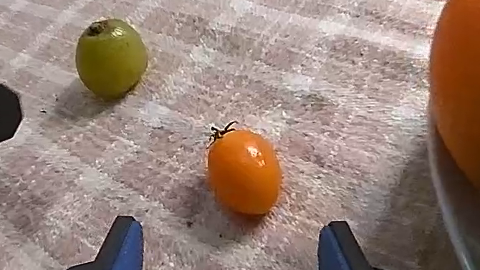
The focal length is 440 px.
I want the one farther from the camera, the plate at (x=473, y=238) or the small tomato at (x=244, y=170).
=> small tomato
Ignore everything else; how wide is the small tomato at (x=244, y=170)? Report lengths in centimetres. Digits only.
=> 2.5
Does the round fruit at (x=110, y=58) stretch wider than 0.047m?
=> No
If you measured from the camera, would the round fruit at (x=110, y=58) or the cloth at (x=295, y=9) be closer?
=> round fruit
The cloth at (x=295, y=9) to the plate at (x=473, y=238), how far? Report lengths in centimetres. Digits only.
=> 14.9
